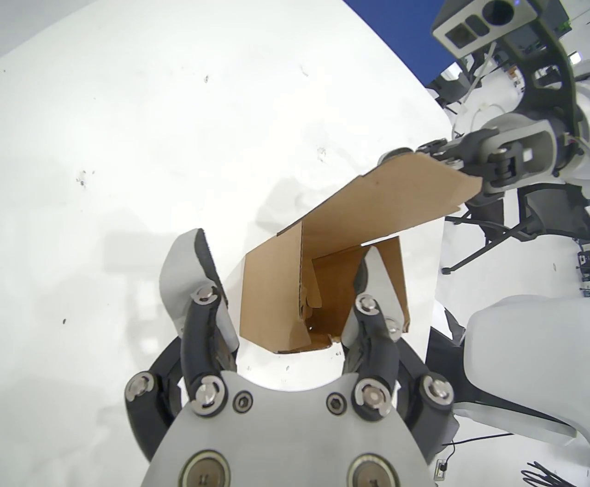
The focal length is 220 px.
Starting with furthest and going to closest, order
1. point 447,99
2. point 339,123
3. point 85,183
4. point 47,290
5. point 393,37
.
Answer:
point 447,99, point 393,37, point 339,123, point 85,183, point 47,290

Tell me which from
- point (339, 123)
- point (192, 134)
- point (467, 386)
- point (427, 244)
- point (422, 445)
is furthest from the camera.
point (467, 386)

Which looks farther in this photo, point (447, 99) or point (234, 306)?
point (447, 99)

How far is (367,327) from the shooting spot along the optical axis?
7.6 cm

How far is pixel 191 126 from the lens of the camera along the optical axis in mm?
228

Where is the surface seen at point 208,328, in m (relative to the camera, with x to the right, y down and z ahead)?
(-0.027, 0.027, 0.074)

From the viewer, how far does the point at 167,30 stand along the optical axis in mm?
236

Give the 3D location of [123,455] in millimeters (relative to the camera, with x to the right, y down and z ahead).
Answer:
(-122, 153, 148)

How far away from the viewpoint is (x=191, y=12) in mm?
256

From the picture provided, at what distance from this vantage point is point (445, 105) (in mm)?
2027

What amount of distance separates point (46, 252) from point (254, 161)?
0.666 ft

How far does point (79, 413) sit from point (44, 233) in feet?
0.444

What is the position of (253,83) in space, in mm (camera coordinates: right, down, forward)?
(-44, -215, 277)

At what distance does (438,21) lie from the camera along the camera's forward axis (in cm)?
13.6

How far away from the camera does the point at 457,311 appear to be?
152.8cm

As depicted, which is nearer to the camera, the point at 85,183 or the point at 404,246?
the point at 85,183

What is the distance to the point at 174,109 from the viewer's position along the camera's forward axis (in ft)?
0.732

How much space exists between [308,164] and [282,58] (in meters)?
0.172

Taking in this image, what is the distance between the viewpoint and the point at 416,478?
46 millimetres

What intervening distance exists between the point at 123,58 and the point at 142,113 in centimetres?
6.8

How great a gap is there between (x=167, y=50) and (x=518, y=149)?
33.9 cm

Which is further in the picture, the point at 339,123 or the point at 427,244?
the point at 427,244
